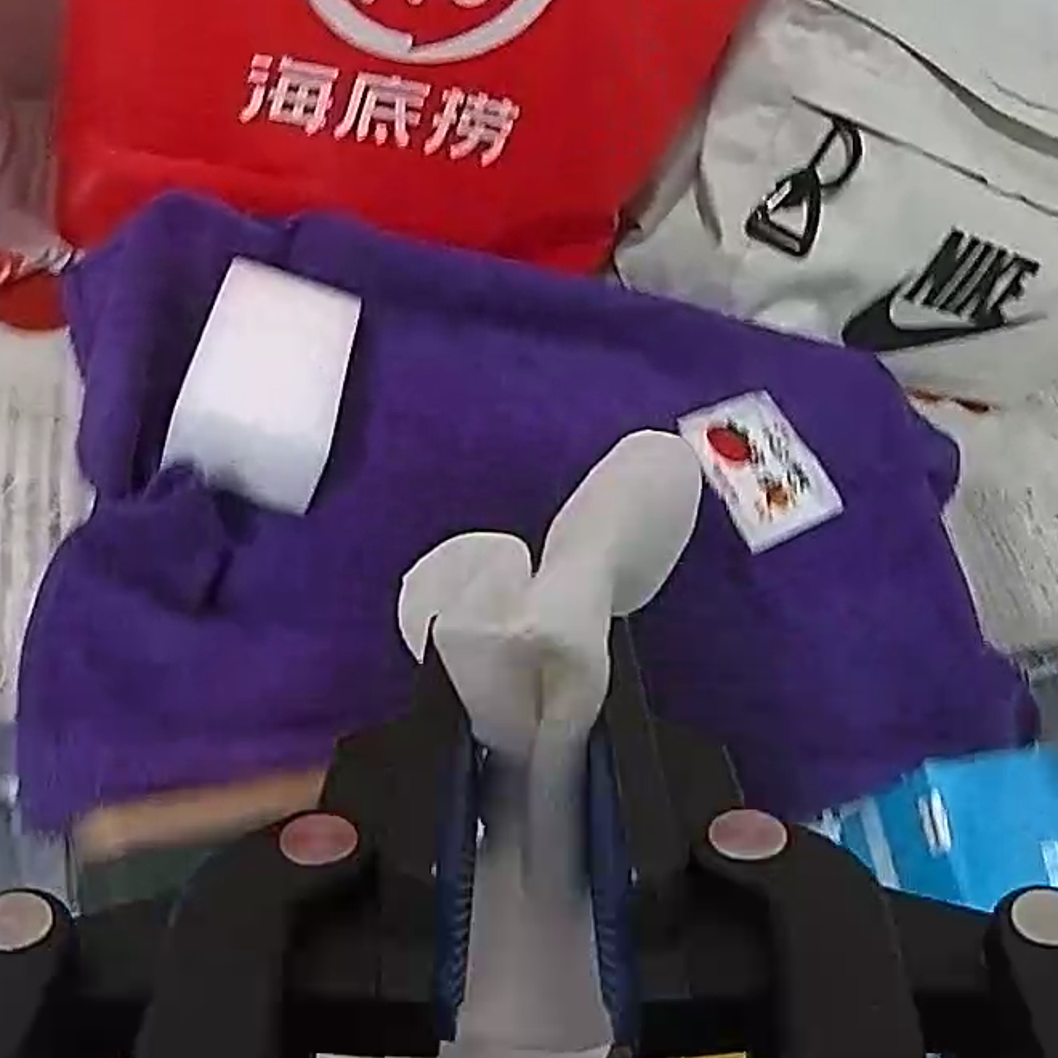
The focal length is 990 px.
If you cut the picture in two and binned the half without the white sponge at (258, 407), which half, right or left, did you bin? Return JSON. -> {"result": "right"}
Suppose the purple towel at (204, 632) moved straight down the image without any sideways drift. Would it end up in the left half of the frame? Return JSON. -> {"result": "yes"}
